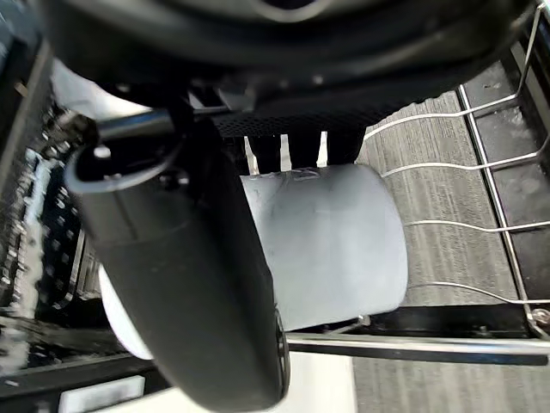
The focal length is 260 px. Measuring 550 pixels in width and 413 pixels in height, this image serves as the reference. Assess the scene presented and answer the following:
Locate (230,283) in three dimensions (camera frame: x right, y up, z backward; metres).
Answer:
(-0.010, -0.015, -0.055)

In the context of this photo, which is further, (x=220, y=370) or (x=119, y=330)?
(x=119, y=330)

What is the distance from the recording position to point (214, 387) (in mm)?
66

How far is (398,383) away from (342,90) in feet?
2.256

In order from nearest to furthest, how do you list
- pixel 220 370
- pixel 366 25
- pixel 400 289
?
pixel 366 25
pixel 220 370
pixel 400 289

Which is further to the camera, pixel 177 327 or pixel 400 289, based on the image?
pixel 400 289

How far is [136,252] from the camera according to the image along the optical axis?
0.154 ft

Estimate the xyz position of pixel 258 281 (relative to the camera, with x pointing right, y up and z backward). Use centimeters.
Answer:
(-0.5, -1.7, -6.3)

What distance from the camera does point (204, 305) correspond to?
54 mm

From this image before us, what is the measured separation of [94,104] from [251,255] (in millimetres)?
43

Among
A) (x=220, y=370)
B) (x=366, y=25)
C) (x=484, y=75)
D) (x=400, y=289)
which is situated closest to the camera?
(x=366, y=25)

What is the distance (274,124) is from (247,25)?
1.59 inches

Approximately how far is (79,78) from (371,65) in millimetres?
52

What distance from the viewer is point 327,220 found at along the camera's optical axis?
0.097 metres

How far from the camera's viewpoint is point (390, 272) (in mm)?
95

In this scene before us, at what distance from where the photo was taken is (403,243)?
0.094 m

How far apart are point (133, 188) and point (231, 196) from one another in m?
0.020

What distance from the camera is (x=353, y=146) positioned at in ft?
0.350

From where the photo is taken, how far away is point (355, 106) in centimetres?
6.1

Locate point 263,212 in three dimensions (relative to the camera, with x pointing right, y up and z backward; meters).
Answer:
(-0.006, -0.001, -0.095)

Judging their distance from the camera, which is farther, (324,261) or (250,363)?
(324,261)

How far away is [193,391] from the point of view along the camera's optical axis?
2.66 inches
